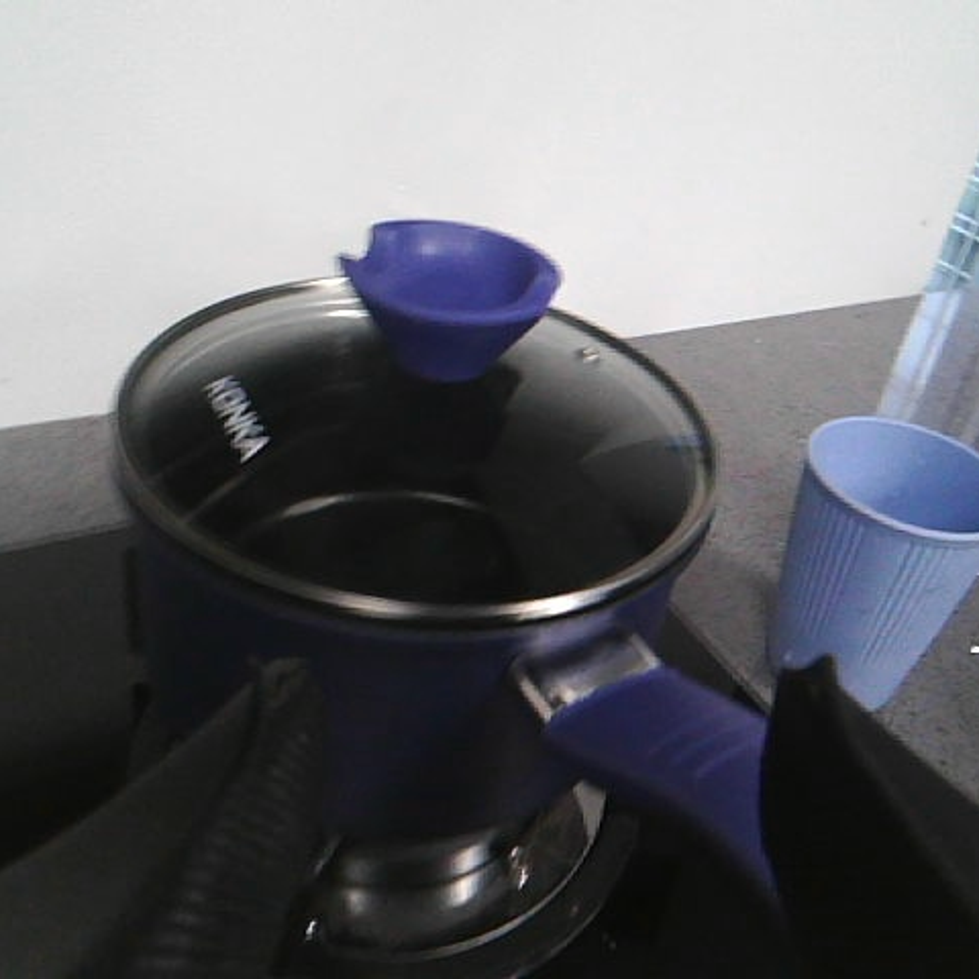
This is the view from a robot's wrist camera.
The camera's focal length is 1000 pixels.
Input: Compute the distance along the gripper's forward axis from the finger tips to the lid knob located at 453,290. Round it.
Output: 7 inches
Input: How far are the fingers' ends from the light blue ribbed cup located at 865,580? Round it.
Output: 11 inches
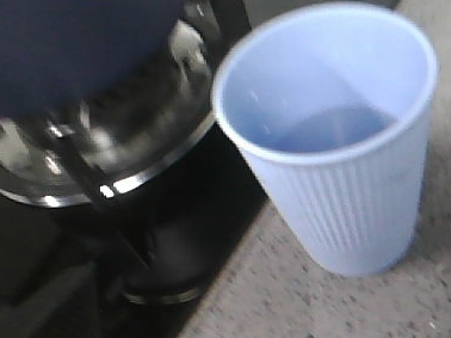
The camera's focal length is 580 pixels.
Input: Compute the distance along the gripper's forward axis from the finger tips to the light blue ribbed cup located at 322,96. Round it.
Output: 6 inches
